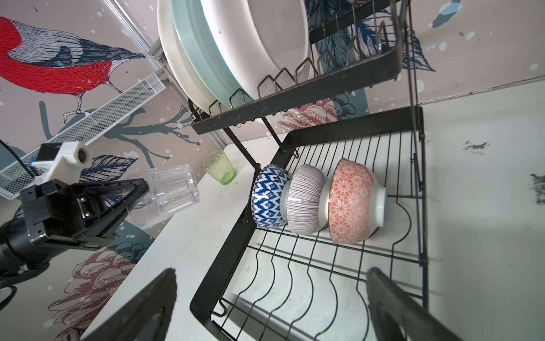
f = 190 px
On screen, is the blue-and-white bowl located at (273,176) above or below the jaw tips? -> Above
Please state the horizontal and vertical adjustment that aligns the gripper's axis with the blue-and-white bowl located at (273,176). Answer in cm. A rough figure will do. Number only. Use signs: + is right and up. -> [1, -7]
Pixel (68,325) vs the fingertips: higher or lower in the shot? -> Lower
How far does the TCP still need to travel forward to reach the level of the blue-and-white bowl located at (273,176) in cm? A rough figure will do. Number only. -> 23
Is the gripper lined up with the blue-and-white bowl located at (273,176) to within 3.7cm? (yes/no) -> No
